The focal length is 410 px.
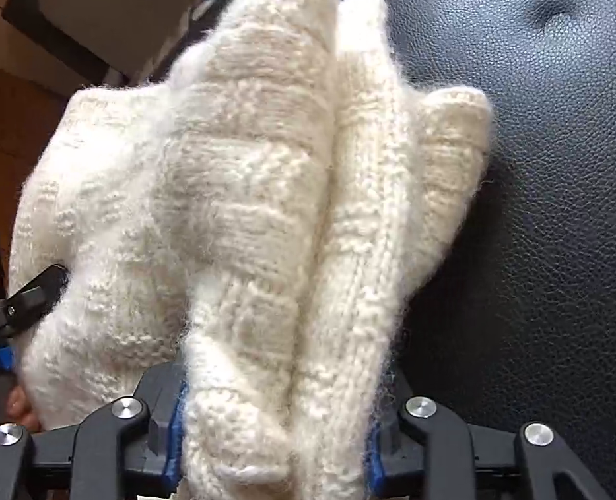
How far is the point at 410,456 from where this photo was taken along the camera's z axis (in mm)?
73

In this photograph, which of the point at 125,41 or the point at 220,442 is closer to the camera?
the point at 220,442

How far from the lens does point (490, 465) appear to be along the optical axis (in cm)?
6.7

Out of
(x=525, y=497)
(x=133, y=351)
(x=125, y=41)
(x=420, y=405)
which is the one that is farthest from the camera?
(x=125, y=41)

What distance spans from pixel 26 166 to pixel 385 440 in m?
1.685

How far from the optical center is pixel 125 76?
3.726 feet

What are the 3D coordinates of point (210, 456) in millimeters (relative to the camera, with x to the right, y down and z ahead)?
(-19, 42, 73)

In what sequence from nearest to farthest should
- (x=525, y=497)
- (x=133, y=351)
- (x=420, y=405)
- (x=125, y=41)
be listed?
1. (x=525, y=497)
2. (x=420, y=405)
3. (x=133, y=351)
4. (x=125, y=41)

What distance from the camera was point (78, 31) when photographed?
99.5cm

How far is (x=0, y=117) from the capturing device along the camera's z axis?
1.238 metres

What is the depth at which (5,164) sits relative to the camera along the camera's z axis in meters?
1.219

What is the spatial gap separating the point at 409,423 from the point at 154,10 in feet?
3.932

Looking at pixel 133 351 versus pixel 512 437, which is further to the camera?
pixel 133 351

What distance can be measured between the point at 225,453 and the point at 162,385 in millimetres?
24

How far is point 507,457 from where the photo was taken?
68mm

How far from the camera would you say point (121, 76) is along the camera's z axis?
1.129 meters

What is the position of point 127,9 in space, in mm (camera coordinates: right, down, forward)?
(-508, -686, 932)

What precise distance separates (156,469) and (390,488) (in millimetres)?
45

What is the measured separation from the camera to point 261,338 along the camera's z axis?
3.36 inches

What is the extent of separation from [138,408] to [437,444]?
61 mm

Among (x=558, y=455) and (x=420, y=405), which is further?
(x=420, y=405)

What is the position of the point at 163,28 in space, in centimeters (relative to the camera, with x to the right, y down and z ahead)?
(-40.8, -63.4, 98.8)

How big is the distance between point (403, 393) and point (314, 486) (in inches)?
1.15
